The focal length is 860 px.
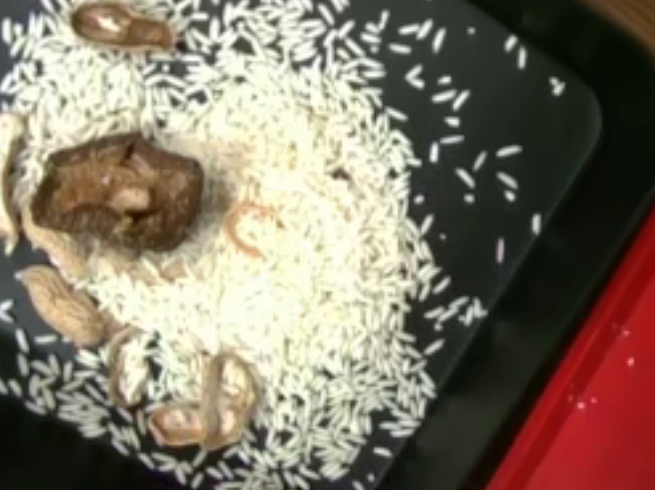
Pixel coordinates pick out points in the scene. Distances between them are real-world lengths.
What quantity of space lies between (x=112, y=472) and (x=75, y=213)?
8.3 centimetres

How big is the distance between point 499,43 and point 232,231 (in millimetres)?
91

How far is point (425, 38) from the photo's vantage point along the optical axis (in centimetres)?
24.2

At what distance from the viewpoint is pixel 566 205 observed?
245 millimetres

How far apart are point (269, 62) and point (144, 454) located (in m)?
0.121

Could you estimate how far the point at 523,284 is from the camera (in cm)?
24.7

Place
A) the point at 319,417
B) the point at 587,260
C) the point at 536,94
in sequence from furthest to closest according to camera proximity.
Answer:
1. the point at 319,417
2. the point at 536,94
3. the point at 587,260

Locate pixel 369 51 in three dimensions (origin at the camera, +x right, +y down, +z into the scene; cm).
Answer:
(1.3, -5.3, 24.4)

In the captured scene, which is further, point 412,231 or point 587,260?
point 412,231

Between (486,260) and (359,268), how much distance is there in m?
0.037

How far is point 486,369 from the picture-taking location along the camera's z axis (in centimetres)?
24.6

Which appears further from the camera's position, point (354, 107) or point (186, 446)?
point (186, 446)

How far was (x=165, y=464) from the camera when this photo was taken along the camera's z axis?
10.71 inches

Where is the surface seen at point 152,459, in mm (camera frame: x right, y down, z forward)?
(-50, 64, 272)

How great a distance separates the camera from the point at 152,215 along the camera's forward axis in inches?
9.24

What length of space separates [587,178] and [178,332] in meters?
0.125

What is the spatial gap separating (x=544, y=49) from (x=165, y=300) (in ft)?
0.421

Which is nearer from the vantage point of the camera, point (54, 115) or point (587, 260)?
point (587, 260)

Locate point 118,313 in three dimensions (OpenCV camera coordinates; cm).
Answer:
(-5.7, 2.0, 26.1)

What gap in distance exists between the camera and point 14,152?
25.6 cm

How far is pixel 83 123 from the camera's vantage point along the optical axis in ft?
0.832

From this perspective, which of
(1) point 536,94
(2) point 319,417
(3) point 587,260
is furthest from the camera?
(2) point 319,417

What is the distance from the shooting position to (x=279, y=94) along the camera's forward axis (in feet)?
0.809
